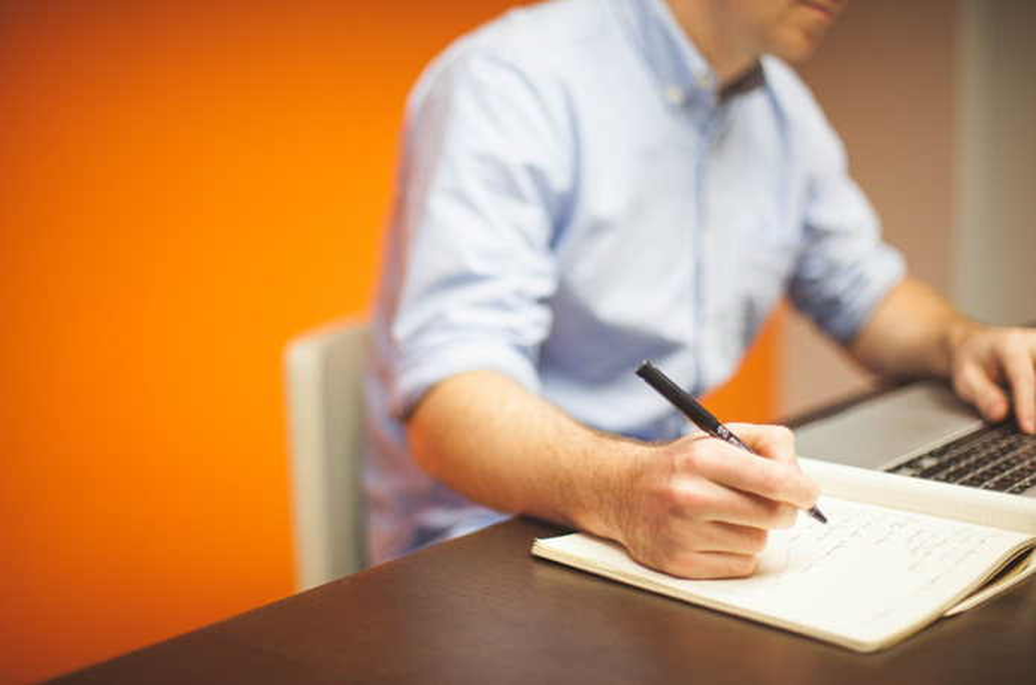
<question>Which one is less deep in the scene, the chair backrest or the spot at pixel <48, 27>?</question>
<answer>chair backrest</answer>
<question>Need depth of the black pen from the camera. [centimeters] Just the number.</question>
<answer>83</answer>
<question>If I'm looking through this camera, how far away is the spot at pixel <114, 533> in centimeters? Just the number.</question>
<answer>169</answer>
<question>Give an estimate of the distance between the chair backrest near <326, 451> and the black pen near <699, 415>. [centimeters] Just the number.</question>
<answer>51</answer>
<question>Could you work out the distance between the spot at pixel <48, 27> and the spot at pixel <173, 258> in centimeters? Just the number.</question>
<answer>31</answer>
